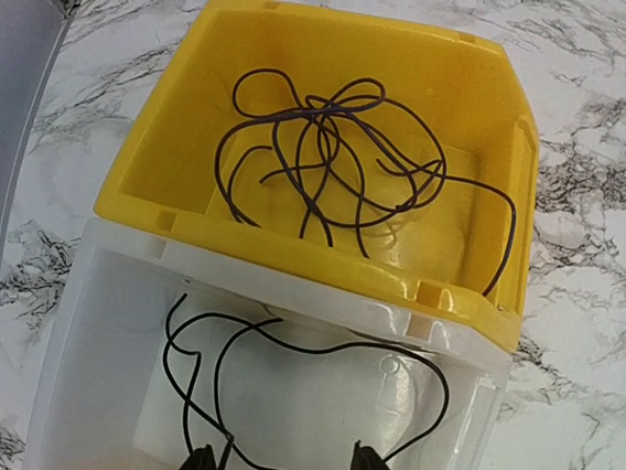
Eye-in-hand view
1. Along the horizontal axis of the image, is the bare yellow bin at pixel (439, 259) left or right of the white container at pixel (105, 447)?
right
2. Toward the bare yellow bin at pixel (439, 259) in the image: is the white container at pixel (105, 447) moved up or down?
up
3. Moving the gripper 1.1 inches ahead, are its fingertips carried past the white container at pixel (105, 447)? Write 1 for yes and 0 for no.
0
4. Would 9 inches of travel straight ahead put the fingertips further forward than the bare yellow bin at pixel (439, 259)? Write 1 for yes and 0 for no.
1
